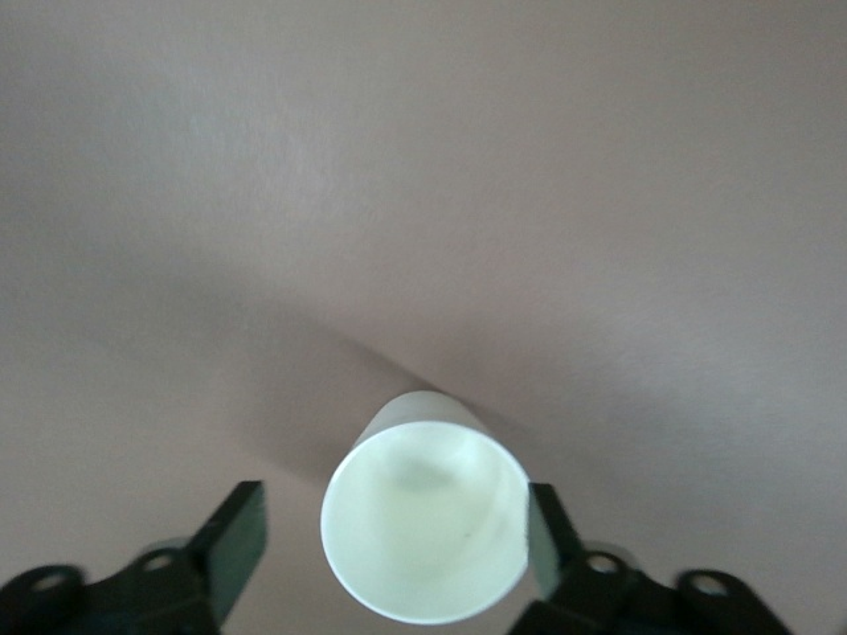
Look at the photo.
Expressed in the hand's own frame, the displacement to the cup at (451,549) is 2.0 centimeters right, 3.7 centimeters down and 4.7 centimeters forward.
